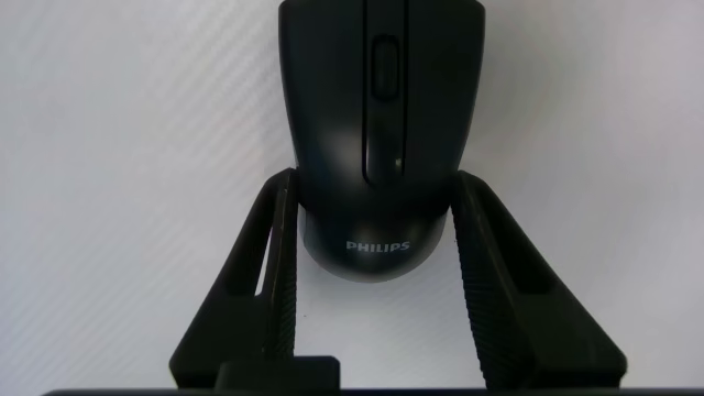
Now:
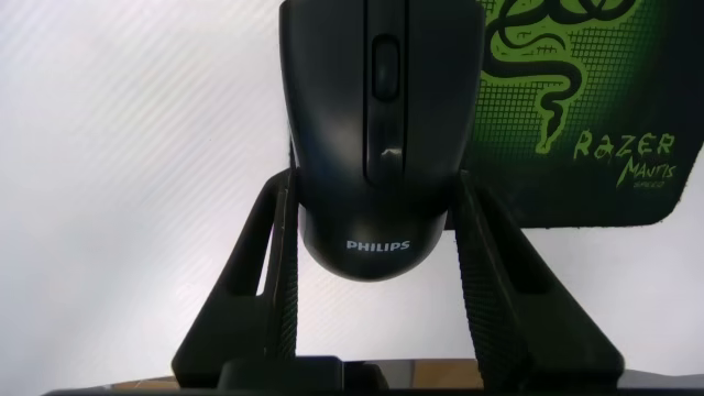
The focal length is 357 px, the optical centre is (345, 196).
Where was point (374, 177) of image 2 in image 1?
moved
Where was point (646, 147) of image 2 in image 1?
out of view
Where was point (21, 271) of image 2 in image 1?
[398, 352]
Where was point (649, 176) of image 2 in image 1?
out of view
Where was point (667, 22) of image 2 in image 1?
out of view
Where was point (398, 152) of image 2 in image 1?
moved
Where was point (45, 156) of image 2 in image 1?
hidden
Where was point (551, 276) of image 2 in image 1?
on the gripper
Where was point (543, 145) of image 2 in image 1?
out of view
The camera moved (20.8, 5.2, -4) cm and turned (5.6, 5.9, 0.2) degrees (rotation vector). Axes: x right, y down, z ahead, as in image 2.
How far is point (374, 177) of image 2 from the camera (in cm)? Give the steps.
Match in image 1: it moved, so can't triangulate
Estimated depth ≈ 10.2 cm
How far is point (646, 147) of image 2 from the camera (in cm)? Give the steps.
Match in image 1: out of view, so can't triangulate
Estimated depth ≈ 23.5 cm
